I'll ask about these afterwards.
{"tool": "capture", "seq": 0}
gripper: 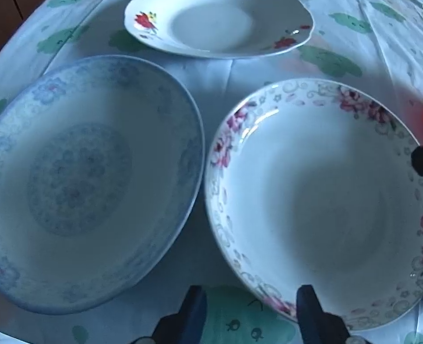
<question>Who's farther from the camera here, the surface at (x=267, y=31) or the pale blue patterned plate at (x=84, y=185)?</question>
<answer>surface at (x=267, y=31)</answer>
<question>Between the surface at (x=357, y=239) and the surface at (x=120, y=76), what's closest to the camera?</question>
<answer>surface at (x=357, y=239)</answer>
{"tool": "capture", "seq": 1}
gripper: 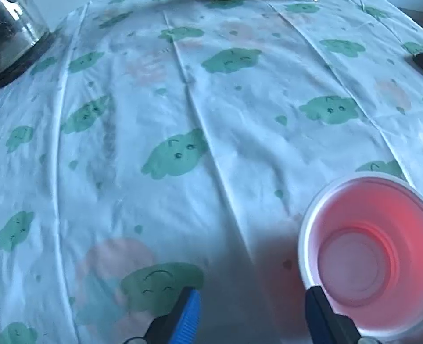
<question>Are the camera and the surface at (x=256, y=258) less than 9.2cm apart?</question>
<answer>no</answer>
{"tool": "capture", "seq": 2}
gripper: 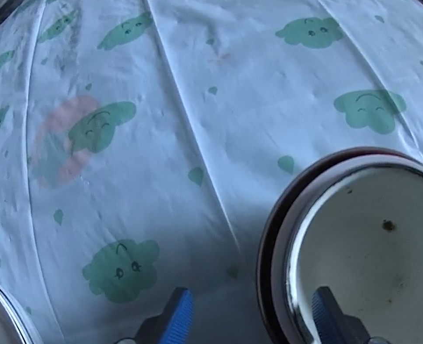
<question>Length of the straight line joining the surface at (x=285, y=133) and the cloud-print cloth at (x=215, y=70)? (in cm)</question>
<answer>8.3</answer>
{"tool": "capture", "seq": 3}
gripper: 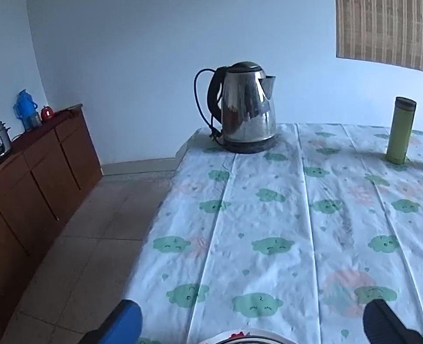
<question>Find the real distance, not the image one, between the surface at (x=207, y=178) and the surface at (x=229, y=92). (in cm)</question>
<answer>24.4</answer>
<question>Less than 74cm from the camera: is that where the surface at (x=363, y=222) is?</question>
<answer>yes</answer>
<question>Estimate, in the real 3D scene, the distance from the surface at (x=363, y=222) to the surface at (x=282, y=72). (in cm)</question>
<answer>163.7</answer>
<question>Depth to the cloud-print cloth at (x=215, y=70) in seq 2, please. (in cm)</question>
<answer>22.0</answer>
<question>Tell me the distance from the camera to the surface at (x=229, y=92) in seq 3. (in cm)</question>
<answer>71.9</answer>
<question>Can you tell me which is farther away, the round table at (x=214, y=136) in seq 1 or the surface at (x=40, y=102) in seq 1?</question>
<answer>surface at (x=40, y=102) in seq 1</answer>
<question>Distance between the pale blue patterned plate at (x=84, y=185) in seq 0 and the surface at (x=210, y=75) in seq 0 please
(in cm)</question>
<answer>13.0</answer>
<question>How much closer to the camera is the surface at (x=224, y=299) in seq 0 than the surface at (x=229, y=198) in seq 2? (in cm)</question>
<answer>3.9</answer>
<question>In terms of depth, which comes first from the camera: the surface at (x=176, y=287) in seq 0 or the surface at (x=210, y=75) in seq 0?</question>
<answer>surface at (x=176, y=287) in seq 0</answer>
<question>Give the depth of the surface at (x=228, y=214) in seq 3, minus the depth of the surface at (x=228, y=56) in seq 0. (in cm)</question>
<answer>34.3</answer>
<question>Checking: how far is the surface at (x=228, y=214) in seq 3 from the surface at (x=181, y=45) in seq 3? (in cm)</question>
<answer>173.6</answer>
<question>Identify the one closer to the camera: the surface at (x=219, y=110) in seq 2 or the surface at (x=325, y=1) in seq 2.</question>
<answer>surface at (x=219, y=110) in seq 2</answer>
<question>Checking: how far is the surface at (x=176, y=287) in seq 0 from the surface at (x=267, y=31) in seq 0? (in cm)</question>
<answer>24.1</answer>
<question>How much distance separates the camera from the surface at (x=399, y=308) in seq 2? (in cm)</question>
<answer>11.5</answer>
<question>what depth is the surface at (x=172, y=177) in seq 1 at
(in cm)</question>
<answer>23.9</answer>
